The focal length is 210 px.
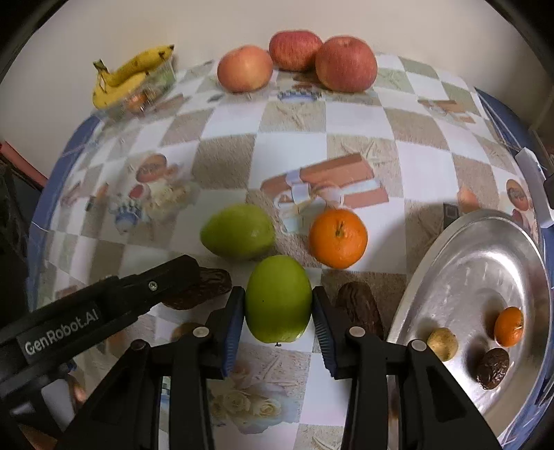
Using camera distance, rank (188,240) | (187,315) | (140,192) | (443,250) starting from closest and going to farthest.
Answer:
(443,250), (187,315), (188,240), (140,192)

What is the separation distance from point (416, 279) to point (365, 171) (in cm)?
9.7

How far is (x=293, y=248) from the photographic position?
15.7 cm

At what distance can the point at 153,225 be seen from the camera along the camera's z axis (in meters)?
0.188

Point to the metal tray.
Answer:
[460, 262]

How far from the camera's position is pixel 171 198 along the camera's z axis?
19.2 centimetres

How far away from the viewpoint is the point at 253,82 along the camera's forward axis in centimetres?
20.9

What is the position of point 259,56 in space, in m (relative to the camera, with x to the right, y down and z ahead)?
(-0.019, -0.219, 0.186)

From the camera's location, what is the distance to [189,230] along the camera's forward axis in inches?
6.99

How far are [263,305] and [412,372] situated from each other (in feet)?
0.251

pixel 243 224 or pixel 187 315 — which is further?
pixel 187 315

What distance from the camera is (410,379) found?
0.051m

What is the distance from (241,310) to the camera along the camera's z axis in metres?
0.108

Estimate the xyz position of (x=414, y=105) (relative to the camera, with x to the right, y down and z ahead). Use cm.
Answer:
(17.3, -16.6, 18.4)

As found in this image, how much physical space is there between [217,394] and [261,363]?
0.047m

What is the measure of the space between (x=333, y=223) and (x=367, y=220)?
0.044m

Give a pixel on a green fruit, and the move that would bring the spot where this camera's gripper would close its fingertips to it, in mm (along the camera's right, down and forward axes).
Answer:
(277, 298), offset (0, -6, -26)

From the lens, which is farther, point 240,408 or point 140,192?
point 140,192

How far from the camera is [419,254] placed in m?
0.138
